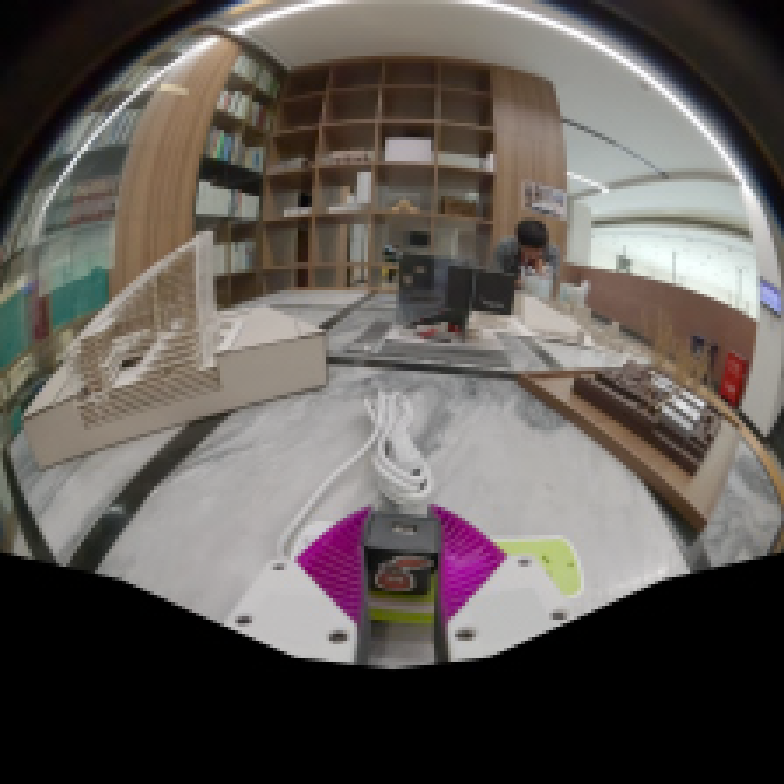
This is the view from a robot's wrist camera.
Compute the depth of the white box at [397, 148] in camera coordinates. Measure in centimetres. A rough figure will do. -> 224 cm.
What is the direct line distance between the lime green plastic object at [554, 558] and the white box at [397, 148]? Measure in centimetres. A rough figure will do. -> 320 cm.
